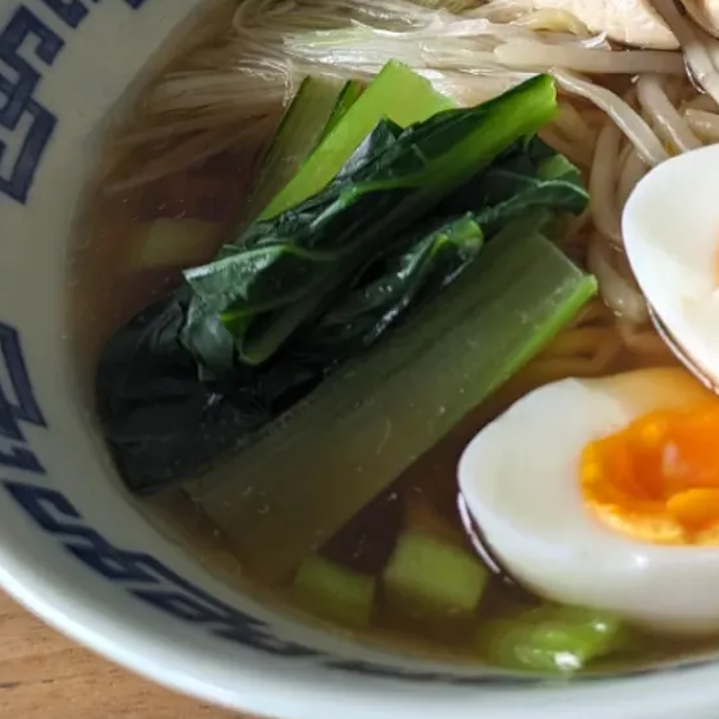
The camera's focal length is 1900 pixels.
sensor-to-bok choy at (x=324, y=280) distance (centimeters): 24.5
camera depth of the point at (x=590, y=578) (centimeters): 22.5
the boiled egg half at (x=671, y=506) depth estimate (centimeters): 22.8
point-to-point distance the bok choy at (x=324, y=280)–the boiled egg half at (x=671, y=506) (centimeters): 5.4
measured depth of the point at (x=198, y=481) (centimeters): 24.1
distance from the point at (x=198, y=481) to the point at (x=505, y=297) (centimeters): 4.6
